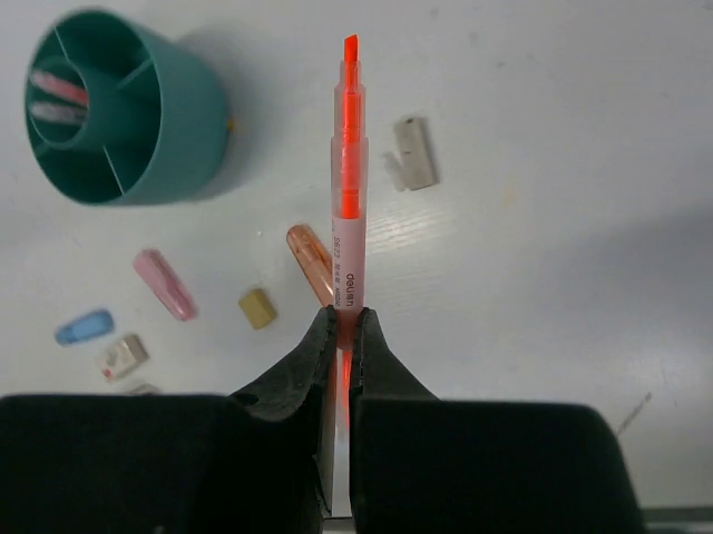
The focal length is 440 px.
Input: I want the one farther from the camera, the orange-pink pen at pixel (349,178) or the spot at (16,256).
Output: spot at (16,256)
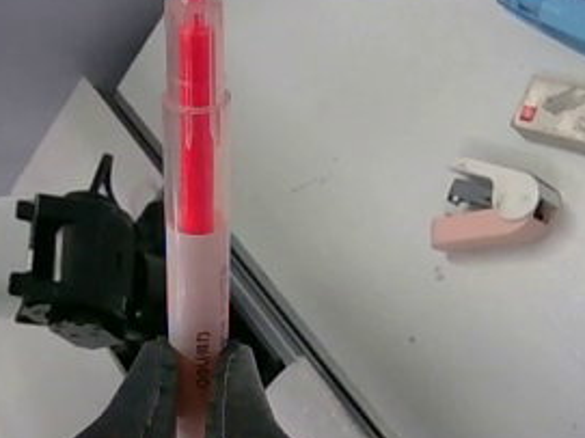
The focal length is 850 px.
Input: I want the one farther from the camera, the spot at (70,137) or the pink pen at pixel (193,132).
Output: spot at (70,137)
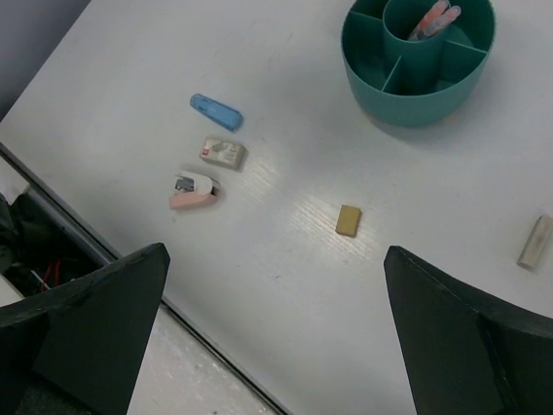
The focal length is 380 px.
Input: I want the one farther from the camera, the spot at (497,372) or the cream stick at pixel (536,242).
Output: cream stick at pixel (536,242)
